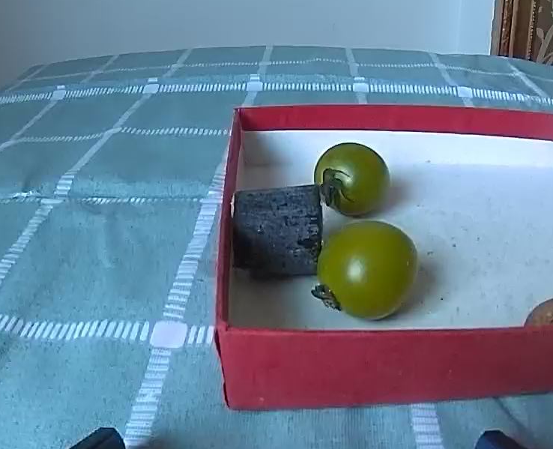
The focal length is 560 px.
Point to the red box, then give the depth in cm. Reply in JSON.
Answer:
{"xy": [467, 363], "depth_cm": 15.3}

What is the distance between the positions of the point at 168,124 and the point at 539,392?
311 millimetres

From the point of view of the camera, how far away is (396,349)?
0.15 m

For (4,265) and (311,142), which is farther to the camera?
(311,142)

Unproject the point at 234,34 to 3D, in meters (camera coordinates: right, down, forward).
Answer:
(-0.064, -0.289, 0.813)

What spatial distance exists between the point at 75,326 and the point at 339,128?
0.18 meters

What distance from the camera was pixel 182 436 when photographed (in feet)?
0.52

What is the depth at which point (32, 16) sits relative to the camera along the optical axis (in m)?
0.73

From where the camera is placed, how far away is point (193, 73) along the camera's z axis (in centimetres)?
53.7

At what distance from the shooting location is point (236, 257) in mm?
207

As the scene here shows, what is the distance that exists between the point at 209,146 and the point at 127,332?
182 mm

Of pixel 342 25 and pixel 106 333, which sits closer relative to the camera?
pixel 106 333

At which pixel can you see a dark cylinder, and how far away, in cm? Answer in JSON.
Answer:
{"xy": [278, 232], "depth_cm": 20.4}

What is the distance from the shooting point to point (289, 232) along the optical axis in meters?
0.20

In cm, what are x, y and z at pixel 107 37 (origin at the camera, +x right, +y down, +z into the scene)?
(-25.0, -28.2, 77.5)

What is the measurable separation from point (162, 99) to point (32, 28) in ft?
1.42

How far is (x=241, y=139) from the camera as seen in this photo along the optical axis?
1.012 feet

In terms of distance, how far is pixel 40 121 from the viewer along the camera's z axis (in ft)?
1.41

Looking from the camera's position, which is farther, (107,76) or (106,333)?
(107,76)
